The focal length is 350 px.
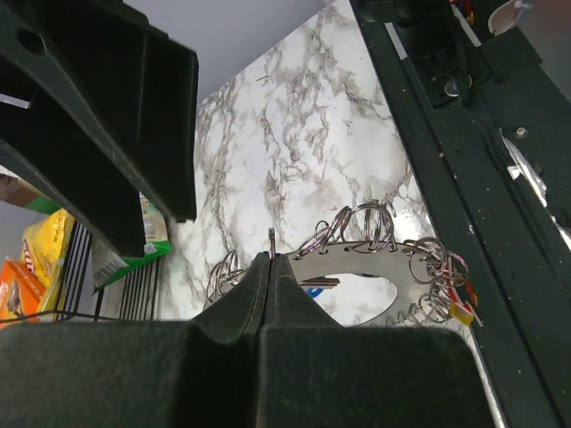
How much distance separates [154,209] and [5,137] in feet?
1.665

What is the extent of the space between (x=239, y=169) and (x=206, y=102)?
26.1cm

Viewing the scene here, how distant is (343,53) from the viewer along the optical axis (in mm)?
566

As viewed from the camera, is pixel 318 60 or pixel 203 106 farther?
pixel 203 106

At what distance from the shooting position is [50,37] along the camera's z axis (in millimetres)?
120

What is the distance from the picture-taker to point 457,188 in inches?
14.98

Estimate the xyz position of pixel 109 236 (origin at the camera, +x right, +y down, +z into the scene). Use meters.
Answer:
(-0.085, 0.009, 0.165)

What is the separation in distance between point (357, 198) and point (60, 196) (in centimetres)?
34.9

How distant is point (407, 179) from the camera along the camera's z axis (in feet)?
1.362

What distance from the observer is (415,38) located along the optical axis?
1.394 feet

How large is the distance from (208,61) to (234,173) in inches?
11.96

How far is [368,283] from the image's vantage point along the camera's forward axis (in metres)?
0.397

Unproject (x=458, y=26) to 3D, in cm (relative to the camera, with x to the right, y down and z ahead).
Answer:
(20.5, -23.1, 41.6)

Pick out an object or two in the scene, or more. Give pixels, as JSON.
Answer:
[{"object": "keyring", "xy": [357, 247]}]

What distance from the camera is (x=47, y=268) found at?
20.74 inches

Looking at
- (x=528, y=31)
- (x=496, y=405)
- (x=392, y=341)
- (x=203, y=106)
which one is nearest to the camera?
(x=392, y=341)

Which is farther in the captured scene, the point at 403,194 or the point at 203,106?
the point at 203,106

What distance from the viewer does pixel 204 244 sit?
0.601 metres
